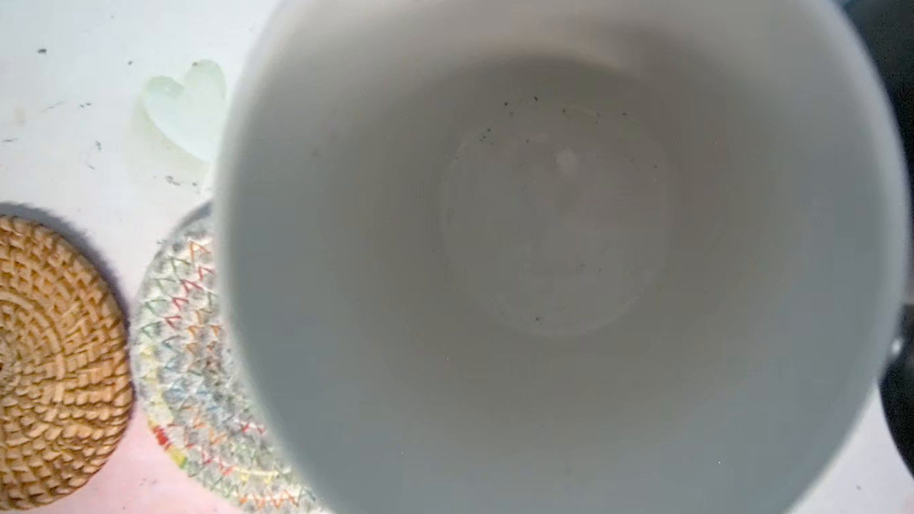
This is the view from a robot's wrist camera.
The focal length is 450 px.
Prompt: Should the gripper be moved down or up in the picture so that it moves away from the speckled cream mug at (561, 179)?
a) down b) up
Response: a) down

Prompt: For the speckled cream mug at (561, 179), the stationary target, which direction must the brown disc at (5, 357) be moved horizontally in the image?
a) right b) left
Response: a) right

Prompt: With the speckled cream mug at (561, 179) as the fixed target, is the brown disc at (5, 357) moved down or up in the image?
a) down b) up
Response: b) up

